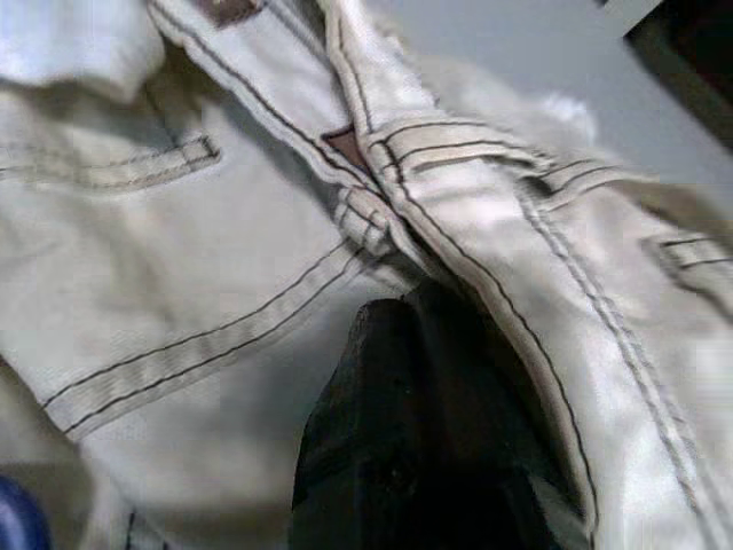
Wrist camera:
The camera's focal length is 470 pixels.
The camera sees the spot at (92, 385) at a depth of 75 millimeters.
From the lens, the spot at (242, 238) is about 103 millimeters away.
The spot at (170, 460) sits 75 millimeters from the camera.
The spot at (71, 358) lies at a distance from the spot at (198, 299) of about 24 millimeters.
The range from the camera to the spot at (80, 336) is 77 millimeters.
